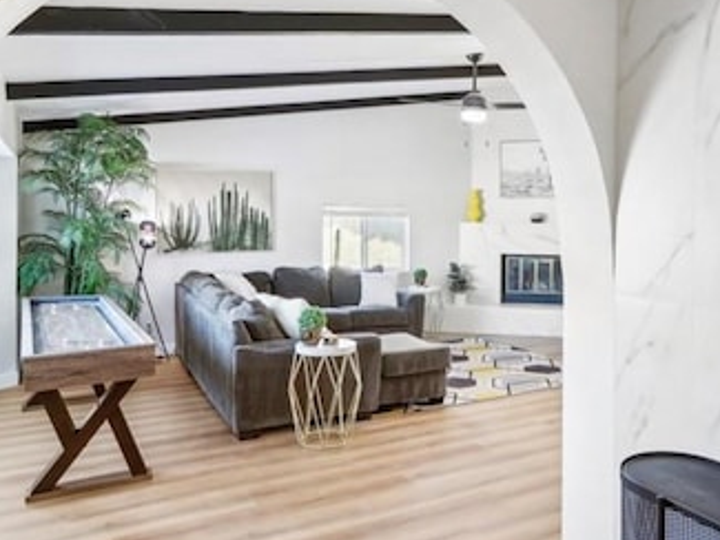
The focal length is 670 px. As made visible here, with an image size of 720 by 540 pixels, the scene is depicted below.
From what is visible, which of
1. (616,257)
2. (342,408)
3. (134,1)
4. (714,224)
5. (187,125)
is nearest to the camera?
(714,224)

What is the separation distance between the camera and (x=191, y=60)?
4.78 m

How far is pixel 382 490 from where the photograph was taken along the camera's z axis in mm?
3635

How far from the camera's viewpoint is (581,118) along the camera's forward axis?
2.17 meters

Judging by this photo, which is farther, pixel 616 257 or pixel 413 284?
pixel 413 284

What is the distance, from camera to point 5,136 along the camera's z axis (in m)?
5.45

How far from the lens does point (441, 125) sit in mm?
8501

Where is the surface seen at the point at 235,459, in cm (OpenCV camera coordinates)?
(-69, 110, 421)

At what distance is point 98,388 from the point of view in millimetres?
4878

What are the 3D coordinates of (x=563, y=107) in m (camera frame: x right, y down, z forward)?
(0.71, -0.57, 2.22)

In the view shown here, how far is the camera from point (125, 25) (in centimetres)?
352

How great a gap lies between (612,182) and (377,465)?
7.88ft

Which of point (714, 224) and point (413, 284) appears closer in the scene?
point (714, 224)

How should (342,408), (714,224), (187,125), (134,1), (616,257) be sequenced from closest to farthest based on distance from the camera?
1. (714,224)
2. (616,257)
3. (134,1)
4. (342,408)
5. (187,125)

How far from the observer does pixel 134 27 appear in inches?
139

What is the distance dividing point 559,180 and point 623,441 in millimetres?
972

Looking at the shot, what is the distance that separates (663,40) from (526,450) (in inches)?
109

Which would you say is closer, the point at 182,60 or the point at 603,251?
the point at 603,251

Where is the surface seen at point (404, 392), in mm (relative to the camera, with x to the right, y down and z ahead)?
(363, 914, 5094)

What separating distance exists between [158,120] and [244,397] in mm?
3799

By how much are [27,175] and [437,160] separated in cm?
444

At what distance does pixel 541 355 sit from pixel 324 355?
3210 millimetres

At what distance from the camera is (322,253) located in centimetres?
810
